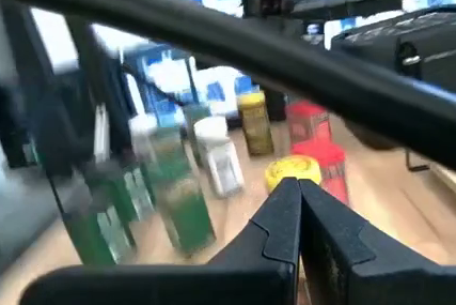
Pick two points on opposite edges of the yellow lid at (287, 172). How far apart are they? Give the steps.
Real size ~ 4.7 cm
Opposite edges: (265, 176), (318, 167)
Size in pixels = sqrt((318 - 265)**2 + (176 - 167)**2) = 54 px
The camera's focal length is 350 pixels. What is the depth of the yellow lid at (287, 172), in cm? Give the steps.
Distance = focal length * real size / size in pixels = 350 * 4.7 / 54 = 30.5 cm
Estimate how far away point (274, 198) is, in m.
0.09
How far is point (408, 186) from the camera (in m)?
0.44
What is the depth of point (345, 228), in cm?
7.1
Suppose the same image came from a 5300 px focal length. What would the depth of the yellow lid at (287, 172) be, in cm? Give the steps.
Distance = focal length * real size / size in pixels = 5300 * 4.7 / 54 = 461.3 cm
